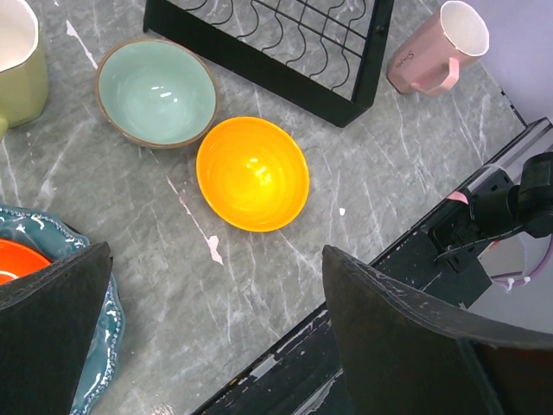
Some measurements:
To end up at the teal plate @ x=32, y=228, should the pale green bowl @ x=155, y=82 be nudged left or right?
Answer: left
Compared to the teal plate @ x=32, y=228, is the orange-yellow bowl @ x=251, y=162 down or up on screen?
Answer: up
With the teal plate @ x=32, y=228 as the goal, is the required motion of the orange-yellow bowl @ x=251, y=162 to the left or to the right in the image?
Answer: left
